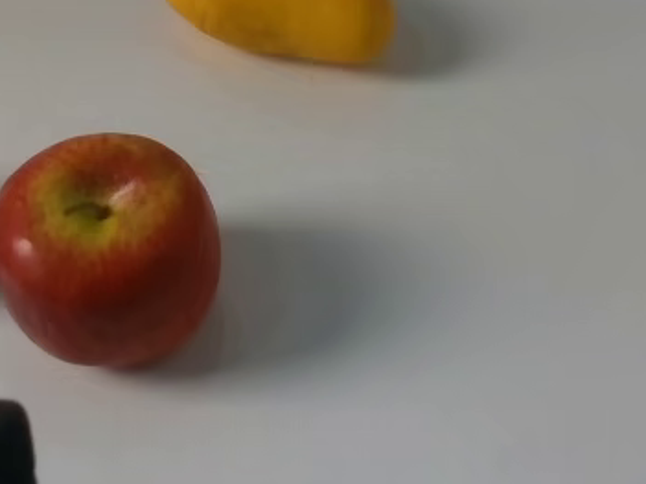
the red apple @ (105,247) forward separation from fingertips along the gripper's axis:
9.1 inches
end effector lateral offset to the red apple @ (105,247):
left by 4.3 inches
